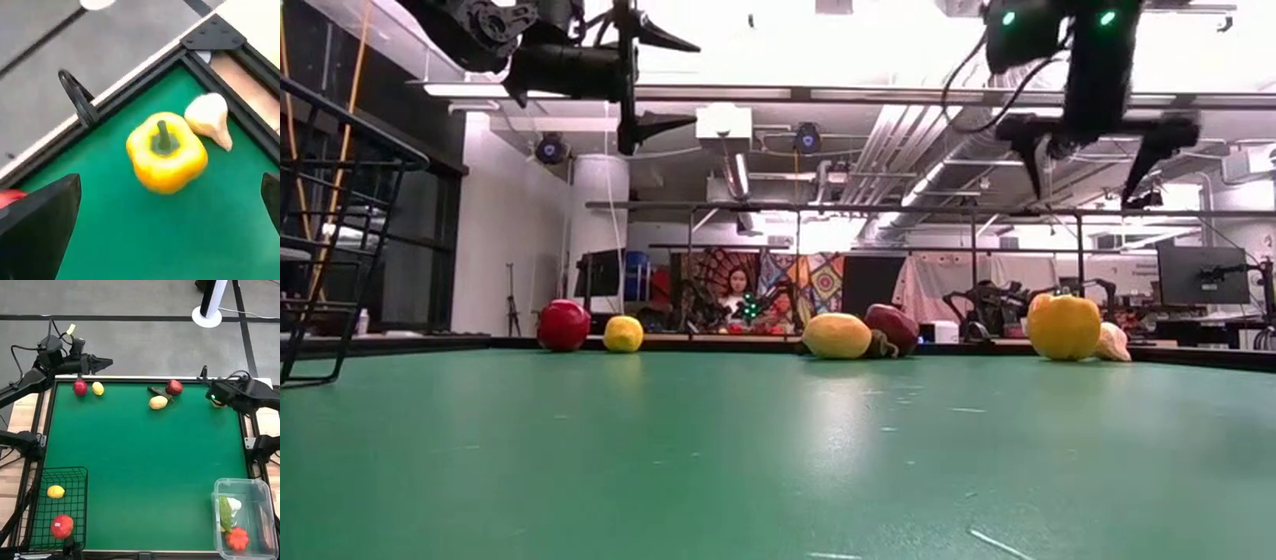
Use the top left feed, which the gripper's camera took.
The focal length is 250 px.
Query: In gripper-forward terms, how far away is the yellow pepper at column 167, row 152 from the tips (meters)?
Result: 0.119 meters.
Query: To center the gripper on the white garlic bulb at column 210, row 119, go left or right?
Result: Right.
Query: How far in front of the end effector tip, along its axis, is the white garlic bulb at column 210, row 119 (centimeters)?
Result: 16.7 centimeters.
